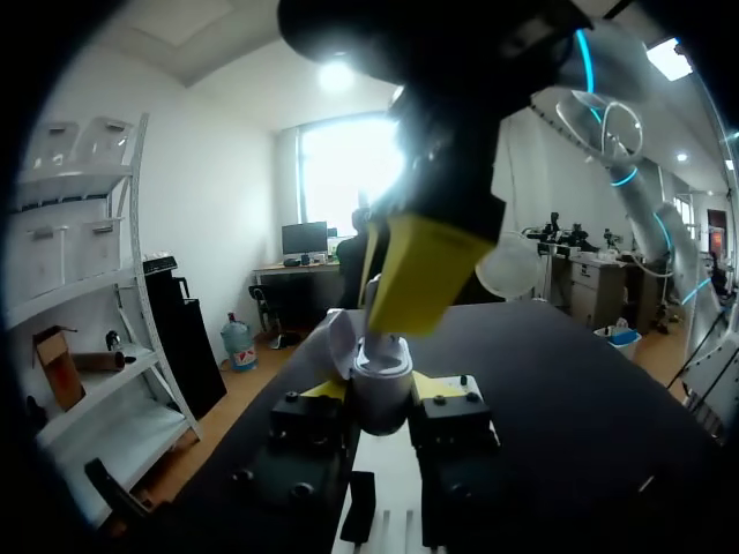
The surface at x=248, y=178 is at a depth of 2.2 m.
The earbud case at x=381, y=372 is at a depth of 0.1 m.
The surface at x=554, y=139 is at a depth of 1.9 m.
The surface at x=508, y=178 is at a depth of 2.5 m.
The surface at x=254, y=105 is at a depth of 1.8 m.
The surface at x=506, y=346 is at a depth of 0.4 m.
